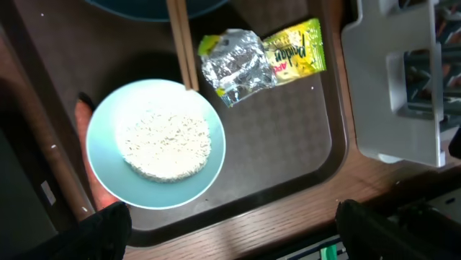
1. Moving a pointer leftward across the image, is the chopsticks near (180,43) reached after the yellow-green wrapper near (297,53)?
yes
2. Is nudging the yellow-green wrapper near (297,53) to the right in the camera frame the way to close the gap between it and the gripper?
no
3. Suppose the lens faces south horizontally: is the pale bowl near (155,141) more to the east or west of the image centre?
east
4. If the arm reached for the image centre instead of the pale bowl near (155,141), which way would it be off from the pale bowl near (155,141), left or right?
right
